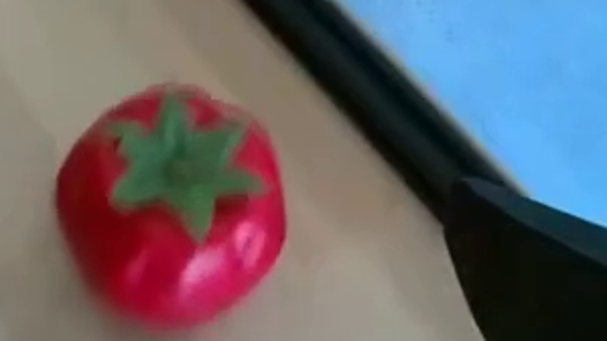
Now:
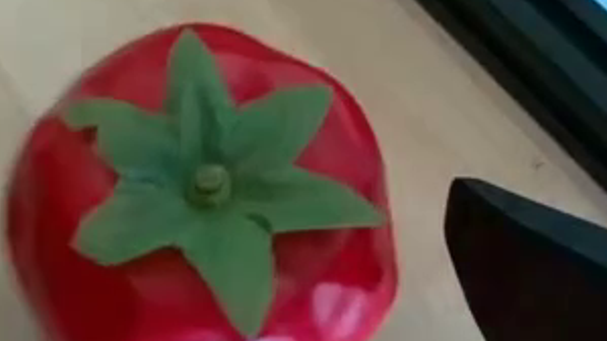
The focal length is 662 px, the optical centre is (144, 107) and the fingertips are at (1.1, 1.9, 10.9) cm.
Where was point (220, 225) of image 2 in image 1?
[186, 190]
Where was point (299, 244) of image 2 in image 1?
[229, 201]
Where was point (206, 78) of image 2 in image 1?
[180, 113]
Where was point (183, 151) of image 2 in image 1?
[166, 152]
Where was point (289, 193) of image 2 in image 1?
[223, 175]
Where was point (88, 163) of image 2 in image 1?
[114, 156]
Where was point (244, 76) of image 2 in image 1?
[201, 113]
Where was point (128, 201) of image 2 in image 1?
[135, 177]
